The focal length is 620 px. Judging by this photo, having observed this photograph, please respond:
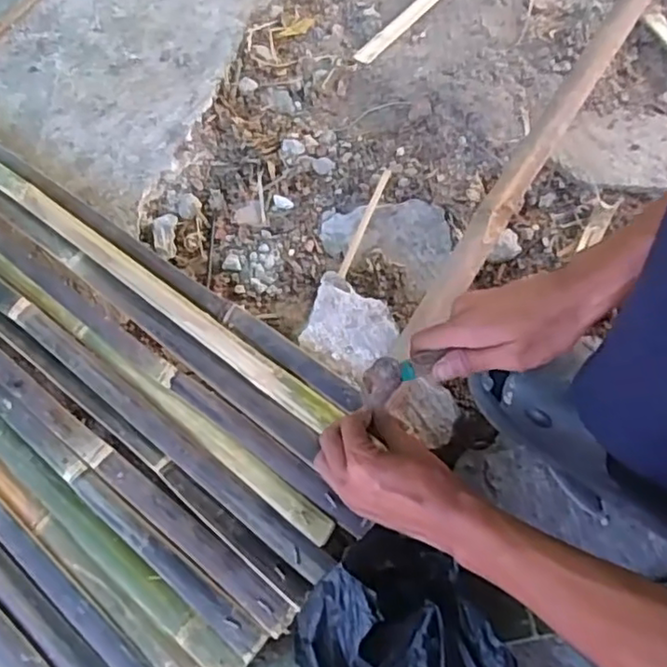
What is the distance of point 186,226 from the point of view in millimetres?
794

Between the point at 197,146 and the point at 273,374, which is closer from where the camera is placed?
the point at 273,374

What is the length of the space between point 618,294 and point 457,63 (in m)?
0.55

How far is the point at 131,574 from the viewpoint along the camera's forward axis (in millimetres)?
591

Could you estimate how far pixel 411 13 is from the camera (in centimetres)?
97.2

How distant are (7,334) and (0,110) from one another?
0.42 m

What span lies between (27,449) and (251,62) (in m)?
0.64

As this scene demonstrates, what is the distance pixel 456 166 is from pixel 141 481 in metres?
0.56

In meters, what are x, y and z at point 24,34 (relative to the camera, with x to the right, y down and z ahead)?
(-0.513, -0.497, 0.924)

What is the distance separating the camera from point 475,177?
83.7cm

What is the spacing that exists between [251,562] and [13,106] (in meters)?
0.75

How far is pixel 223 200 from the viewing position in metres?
0.81

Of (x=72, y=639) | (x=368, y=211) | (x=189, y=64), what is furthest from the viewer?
(x=189, y=64)

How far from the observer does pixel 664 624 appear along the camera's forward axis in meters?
0.40

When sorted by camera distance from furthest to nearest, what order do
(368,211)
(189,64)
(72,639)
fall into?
(189,64) → (368,211) → (72,639)

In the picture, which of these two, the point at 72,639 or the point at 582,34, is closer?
the point at 72,639

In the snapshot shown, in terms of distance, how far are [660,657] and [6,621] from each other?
53.4cm

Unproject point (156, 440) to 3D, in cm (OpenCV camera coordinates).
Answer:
(-18.6, 10.5, 62.5)

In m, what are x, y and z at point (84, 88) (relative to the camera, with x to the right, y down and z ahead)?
(-0.386, -0.379, 0.877)

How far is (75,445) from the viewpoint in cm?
62.4

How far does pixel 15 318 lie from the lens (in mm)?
677

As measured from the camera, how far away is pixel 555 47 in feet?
3.09

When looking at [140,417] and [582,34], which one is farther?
[582,34]
